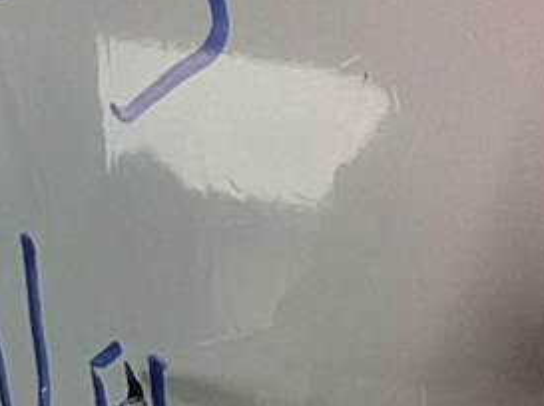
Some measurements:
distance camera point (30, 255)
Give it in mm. Maybe 139 mm.
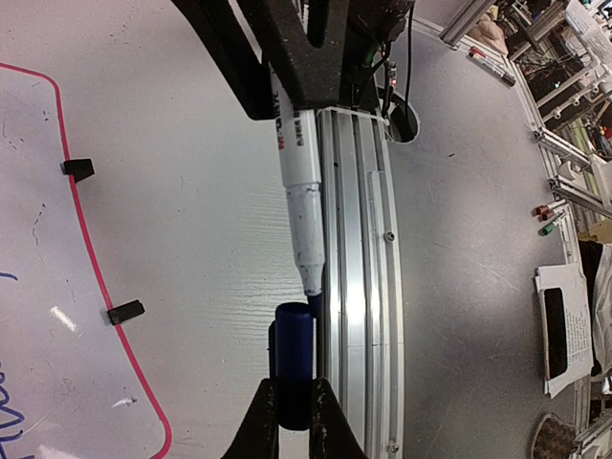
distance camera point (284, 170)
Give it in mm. Maybe 80 mm.
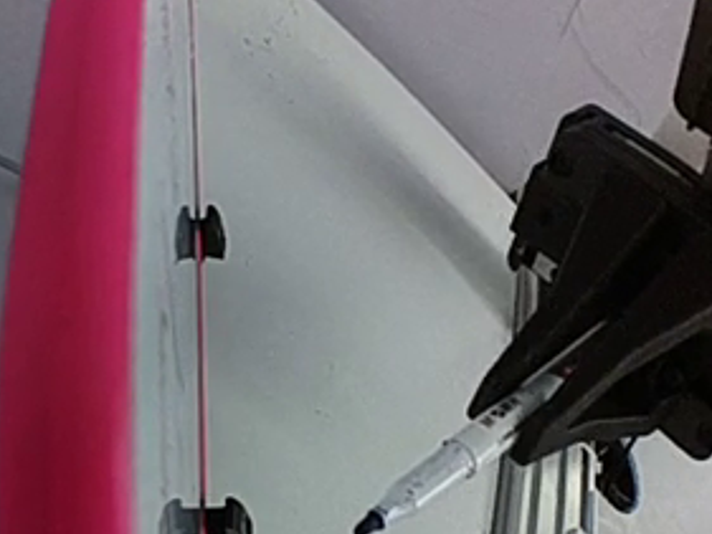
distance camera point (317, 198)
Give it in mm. Maybe 565 mm.
